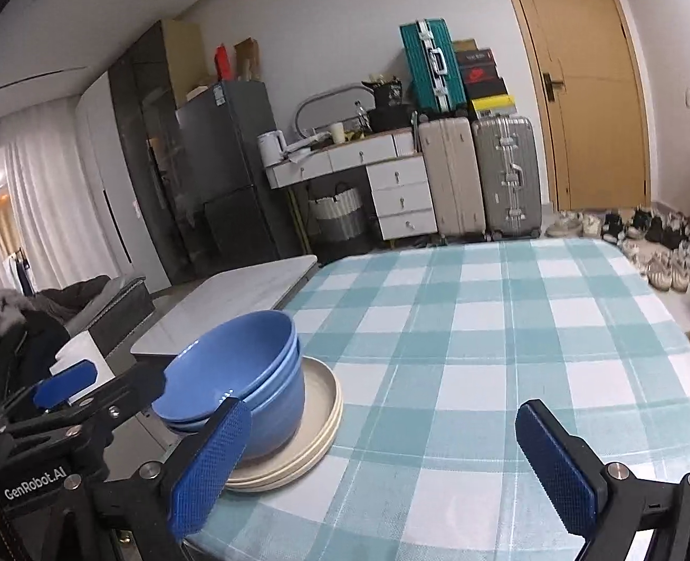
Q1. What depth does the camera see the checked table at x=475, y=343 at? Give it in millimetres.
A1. 387

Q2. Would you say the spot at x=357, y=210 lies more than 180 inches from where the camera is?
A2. No.

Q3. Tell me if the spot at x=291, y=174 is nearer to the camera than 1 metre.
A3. No.

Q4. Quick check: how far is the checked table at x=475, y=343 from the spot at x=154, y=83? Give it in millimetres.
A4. 2925

